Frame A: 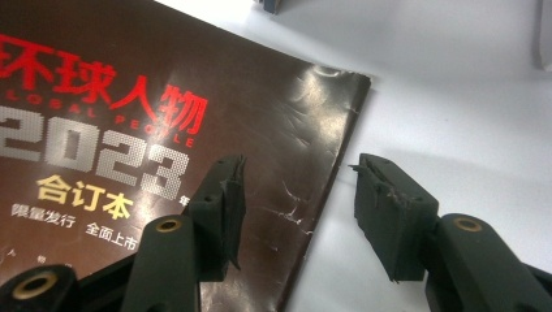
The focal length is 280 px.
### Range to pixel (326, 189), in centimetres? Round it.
11

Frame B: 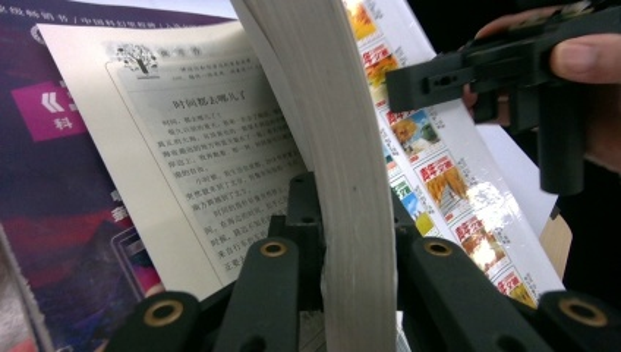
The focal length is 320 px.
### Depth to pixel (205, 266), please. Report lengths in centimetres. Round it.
11

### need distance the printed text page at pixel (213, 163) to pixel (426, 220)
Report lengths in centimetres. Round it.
13

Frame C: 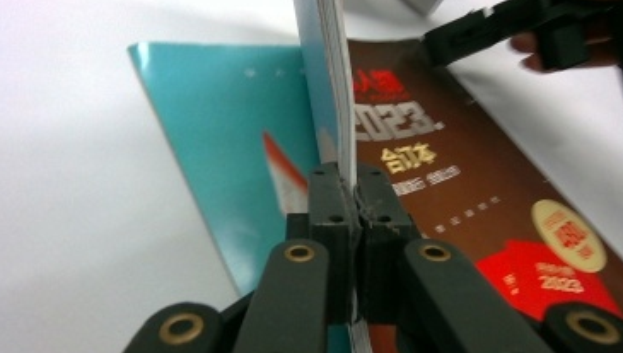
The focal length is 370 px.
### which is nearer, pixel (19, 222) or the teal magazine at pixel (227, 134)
pixel (19, 222)

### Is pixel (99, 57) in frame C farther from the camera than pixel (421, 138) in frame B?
no

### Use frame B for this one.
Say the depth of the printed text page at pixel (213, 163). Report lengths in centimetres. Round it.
15

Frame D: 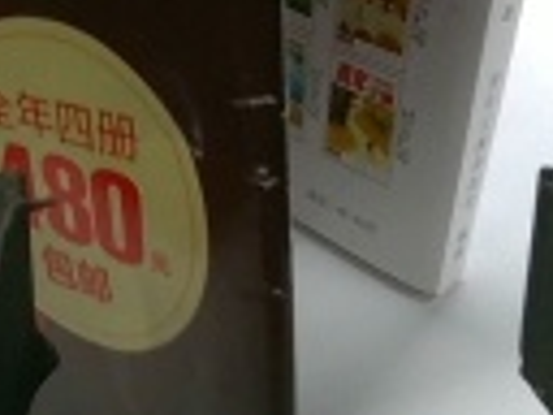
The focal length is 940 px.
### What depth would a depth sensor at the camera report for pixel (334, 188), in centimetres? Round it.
29

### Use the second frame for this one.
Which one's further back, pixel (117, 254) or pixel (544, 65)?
pixel (544, 65)

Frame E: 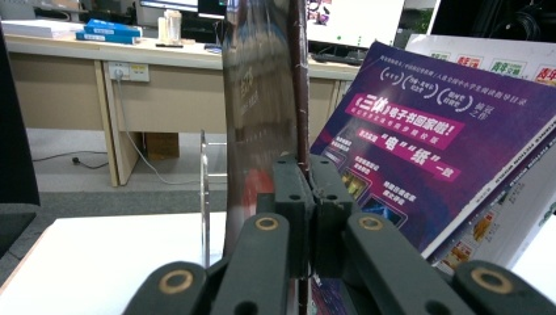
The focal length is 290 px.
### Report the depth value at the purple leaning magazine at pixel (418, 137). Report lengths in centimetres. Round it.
23

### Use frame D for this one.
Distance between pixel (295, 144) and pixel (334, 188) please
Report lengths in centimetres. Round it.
2

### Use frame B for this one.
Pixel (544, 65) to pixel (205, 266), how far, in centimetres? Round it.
18

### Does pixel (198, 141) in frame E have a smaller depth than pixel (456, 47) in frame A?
no

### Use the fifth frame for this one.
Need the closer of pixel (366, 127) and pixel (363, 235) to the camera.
pixel (363, 235)

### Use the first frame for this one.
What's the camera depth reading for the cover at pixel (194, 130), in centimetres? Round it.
11

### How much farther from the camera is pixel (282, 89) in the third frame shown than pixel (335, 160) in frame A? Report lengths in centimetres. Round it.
8

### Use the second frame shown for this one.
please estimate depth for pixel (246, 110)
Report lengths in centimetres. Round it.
18

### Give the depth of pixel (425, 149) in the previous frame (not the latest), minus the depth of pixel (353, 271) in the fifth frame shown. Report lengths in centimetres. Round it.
19

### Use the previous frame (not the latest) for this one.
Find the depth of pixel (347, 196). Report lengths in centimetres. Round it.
29

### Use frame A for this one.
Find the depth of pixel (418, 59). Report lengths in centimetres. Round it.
12

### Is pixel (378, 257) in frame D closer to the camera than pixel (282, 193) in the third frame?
no

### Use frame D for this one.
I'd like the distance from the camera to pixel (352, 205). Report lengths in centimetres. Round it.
29

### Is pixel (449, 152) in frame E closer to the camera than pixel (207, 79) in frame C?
no

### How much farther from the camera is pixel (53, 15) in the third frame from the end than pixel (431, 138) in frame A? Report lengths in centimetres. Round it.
5

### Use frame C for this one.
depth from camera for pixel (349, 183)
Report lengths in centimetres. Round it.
10

